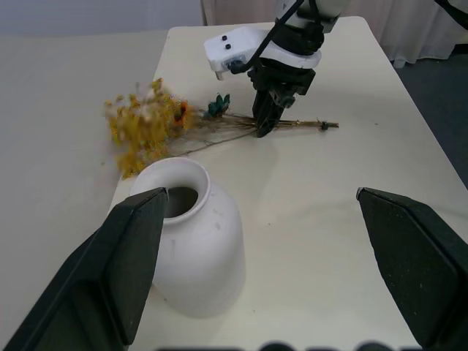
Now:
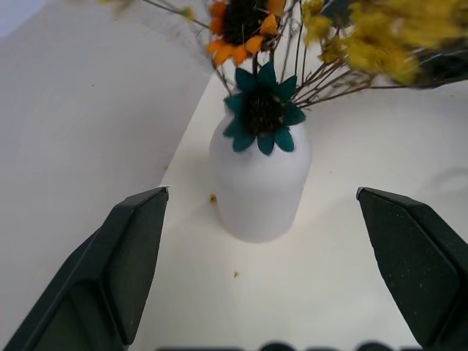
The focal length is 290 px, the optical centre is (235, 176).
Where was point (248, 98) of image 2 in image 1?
moved
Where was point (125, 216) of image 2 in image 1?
on the gripper
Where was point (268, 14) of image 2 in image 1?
moved
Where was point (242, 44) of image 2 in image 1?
moved
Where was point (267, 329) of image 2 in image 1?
out of view
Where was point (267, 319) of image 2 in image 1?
out of view
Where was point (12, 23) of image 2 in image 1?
out of view
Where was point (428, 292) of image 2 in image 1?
on the gripper
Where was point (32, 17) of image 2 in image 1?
out of view
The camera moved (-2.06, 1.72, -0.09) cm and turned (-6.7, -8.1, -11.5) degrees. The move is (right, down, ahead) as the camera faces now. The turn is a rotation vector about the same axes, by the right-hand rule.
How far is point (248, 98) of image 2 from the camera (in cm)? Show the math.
In image 1: it moved, so can't triangulate
Estimated depth ≈ 14.1 cm
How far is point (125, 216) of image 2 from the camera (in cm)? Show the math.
In image 1: it moves with the camera, so can't triangulate
Estimated depth ≈ 7.3 cm
